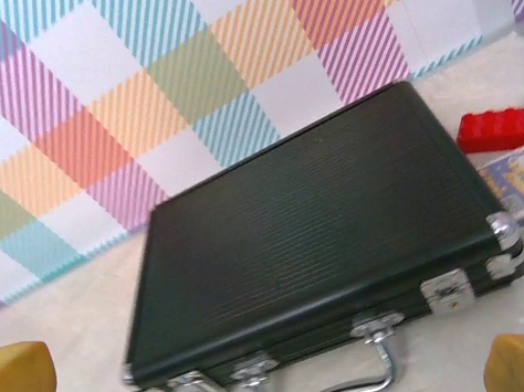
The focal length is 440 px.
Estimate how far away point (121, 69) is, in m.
0.489
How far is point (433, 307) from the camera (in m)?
0.283
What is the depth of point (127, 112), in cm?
52.1
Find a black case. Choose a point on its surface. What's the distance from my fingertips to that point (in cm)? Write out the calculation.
Where the fingertips would meet: at (268, 362), depth ≈ 9.3 cm
Black case: at (324, 231), depth ≈ 32.0 cm
Ahead = object depth − fingertip depth = 32.0 − 9.3 = 22.7 cm
Right of the fingertips ≈ 4.5 cm
Down from the fingertips ≈ -1.1 cm
Straight-line distance = √(ahead² + right² + down²) = √(22.7² + 4.5² + (-1.1)²) = 23.2 cm
